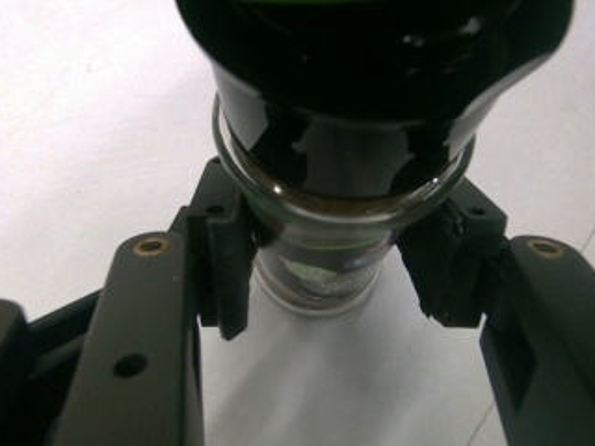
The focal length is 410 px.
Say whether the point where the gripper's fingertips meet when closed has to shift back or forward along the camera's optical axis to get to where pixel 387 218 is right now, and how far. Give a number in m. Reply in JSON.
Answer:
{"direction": "back", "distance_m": 0.054}

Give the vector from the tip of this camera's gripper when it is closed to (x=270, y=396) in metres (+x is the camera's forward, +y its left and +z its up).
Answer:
(0.011, 0.013, -0.056)

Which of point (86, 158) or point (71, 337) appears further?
point (86, 158)

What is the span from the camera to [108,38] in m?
0.177

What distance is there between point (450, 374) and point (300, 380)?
46 mm

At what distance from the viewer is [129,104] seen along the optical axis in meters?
0.162

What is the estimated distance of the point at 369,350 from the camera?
0.408ft

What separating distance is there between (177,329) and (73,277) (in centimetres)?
11.0

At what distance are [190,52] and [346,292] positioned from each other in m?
0.132

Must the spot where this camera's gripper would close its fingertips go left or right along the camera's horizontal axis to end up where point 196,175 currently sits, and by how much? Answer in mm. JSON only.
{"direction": "left", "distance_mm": 43}

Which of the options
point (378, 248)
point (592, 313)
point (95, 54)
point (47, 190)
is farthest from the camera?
point (95, 54)

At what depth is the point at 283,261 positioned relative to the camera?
7.7 centimetres

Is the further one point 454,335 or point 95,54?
point 95,54

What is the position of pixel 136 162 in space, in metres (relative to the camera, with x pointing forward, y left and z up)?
(0.151, 0.060, 0.023)

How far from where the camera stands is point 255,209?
0.065m

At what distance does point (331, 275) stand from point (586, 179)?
126 mm

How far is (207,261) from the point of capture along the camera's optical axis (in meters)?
0.063

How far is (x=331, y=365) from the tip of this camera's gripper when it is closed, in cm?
5.0

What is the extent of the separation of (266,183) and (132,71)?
0.146 meters

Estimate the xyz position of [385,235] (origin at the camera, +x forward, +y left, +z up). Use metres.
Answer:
(0.063, -0.014, -0.002)

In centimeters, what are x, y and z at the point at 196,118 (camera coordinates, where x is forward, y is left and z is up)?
(16.0, 4.0, 4.2)

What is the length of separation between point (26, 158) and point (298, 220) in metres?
0.143

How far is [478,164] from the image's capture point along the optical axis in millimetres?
152

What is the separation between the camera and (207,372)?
12.1 centimetres

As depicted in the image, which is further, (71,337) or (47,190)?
(47,190)

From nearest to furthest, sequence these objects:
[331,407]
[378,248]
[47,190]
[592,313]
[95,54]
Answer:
1. [592,313]
2. [378,248]
3. [331,407]
4. [47,190]
5. [95,54]

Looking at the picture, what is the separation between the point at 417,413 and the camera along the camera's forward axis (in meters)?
0.117
